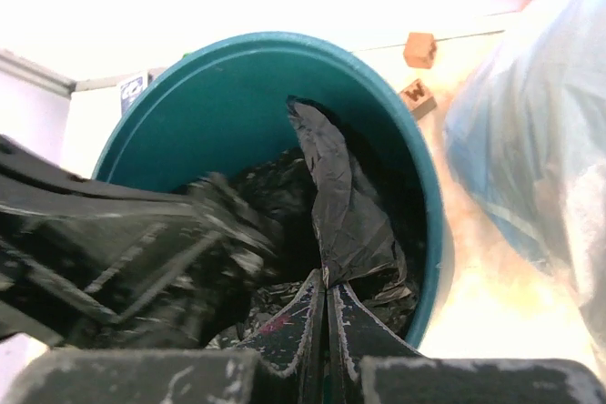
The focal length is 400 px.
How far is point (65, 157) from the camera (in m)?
0.73
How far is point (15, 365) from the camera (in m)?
0.72
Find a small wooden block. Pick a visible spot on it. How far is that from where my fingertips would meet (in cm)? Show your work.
Where the fingertips would meet: pixel (327, 275), depth ≈ 14.9 cm
Small wooden block: pixel (419, 52), depth ≈ 45.6 cm
Ahead = object depth − fingertip depth = 45.6 − 14.9 = 30.7 cm
Right of the fingertips ≈ 9.8 cm
Down from the fingertips ≈ -21.7 cm
Straight-line distance = √(ahead² + right² + down²) = √(30.7² + 9.8² + (-21.7)²) = 38.9 cm
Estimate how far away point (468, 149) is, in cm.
31.2
